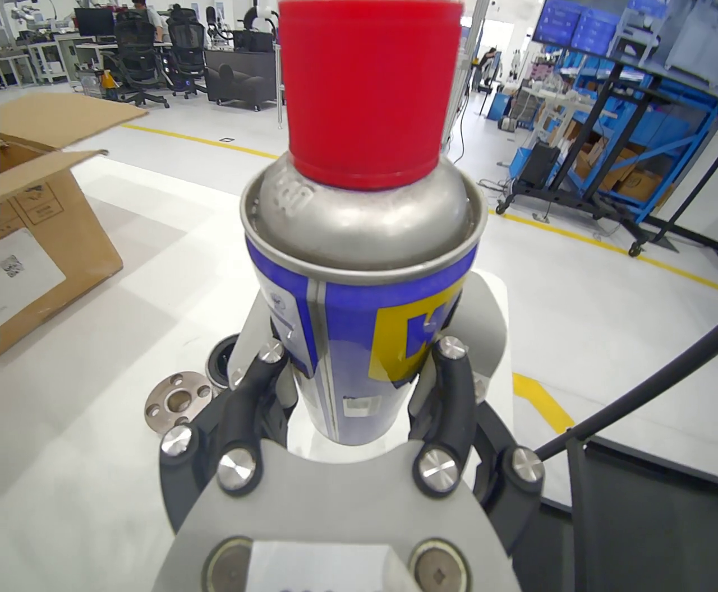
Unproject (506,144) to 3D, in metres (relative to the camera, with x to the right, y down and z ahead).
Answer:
(2.163, -1.893, 3.389)

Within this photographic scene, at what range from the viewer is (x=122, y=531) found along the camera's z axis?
0.182m

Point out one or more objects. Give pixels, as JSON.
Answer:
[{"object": "spray can", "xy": [366, 268]}]

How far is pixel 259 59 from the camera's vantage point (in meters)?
3.308

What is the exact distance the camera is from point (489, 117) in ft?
14.925

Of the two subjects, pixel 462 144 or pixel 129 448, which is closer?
pixel 129 448

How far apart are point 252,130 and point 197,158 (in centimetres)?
93.5

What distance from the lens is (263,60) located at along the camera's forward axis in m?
3.351

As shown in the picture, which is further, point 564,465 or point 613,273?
point 613,273

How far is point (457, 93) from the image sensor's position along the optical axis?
245.3 cm

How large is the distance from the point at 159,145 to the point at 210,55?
2.047m

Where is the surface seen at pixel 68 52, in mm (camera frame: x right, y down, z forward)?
(-3924, -3380, 3352)

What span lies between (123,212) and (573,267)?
2089 millimetres

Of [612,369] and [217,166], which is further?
[217,166]

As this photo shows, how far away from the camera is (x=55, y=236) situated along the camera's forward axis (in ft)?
0.911

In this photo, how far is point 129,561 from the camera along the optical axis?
0.560 feet

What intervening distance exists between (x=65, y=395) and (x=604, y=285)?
2165 mm

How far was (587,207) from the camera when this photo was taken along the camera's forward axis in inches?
73.63
